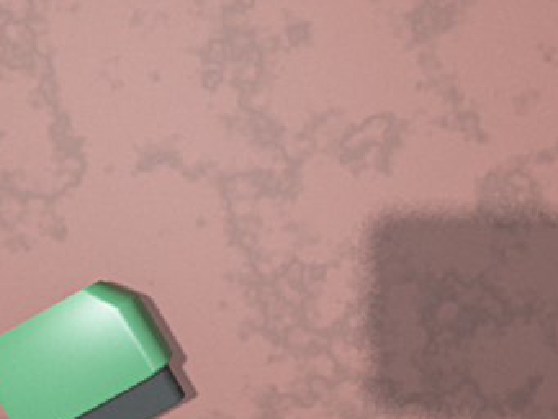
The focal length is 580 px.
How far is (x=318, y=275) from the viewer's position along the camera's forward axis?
0.12 metres

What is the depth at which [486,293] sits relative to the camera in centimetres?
11.5

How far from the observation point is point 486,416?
0.12 m

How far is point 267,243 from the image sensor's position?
0.12m

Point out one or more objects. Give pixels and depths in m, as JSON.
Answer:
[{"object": "plug", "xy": [84, 372], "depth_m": 0.107}]

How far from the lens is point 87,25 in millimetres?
115

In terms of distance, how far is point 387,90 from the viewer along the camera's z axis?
114 millimetres

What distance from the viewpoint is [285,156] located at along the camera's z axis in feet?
0.38

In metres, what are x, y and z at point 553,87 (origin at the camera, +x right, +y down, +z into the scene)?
(0.054, -0.024, 0.113)

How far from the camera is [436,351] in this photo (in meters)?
0.12
